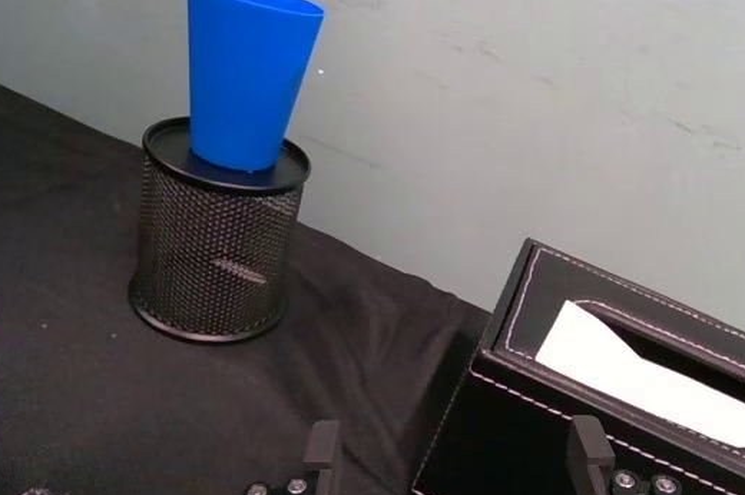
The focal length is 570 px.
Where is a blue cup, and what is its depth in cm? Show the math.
Position in the image: (251, 29)
Edge pixels: (189, 58), (297, 93)
Size in the image = √((297 - 189)² + (93 - 58)²) = 114 px
Actual size ≈ 5.1 cm
Distance from the camera = focal length × actual size / size in the image = 570 × 5.1 / 114 = 25.5 cm
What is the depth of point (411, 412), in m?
0.311
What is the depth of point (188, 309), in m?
0.297
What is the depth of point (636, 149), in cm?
62.8
